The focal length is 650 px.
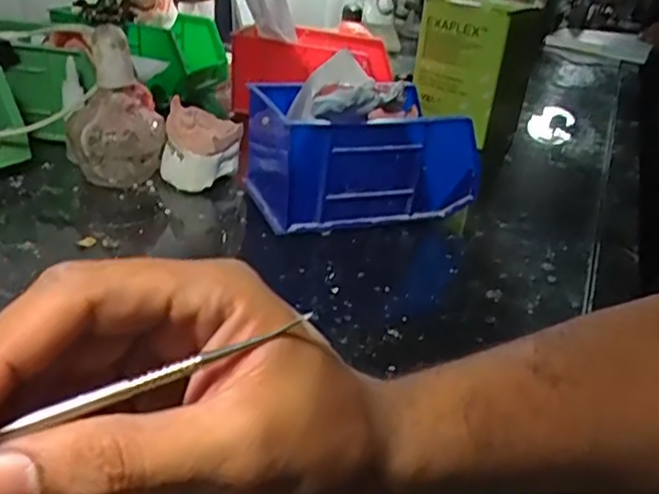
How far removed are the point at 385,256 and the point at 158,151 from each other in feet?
0.695

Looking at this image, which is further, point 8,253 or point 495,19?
point 495,19

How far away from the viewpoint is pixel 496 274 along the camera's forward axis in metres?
0.463

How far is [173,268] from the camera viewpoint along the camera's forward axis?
0.179 metres

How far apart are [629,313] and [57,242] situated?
0.355 m

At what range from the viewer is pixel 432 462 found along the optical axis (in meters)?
0.218

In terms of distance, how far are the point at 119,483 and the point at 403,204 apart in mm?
390

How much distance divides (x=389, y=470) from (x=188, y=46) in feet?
2.238

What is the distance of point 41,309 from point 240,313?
52mm

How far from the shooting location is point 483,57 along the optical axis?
2.334ft

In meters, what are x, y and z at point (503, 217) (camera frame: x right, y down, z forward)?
(0.144, -0.025, 0.539)

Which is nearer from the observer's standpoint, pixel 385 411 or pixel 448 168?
pixel 385 411

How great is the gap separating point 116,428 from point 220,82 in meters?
0.703

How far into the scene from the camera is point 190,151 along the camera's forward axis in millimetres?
522

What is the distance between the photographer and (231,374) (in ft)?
0.596

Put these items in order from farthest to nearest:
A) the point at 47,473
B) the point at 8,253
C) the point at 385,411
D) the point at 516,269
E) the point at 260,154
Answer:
the point at 260,154
the point at 516,269
the point at 8,253
the point at 385,411
the point at 47,473

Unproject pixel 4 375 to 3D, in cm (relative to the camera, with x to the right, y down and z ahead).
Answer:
(-7.5, 3.0, 15.0)

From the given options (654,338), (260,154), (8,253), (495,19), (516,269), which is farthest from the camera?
(495,19)

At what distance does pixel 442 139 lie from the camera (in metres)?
0.491

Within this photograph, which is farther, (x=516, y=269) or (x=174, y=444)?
(x=516, y=269)

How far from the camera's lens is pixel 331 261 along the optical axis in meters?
0.456

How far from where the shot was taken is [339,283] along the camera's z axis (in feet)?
1.419

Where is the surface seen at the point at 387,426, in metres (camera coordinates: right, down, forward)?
(0.019, 0.059, 0.213)
